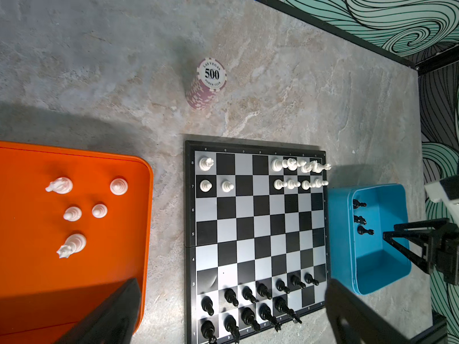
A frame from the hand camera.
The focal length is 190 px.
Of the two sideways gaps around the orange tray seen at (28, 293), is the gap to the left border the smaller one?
yes
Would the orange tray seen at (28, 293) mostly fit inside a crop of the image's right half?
no
